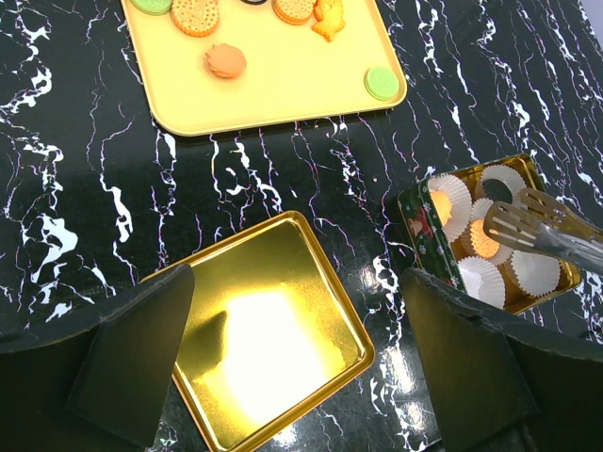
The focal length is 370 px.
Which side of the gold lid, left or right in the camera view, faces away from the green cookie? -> left
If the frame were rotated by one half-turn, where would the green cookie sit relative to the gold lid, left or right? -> left
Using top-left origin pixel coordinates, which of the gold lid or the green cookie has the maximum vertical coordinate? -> the gold lid
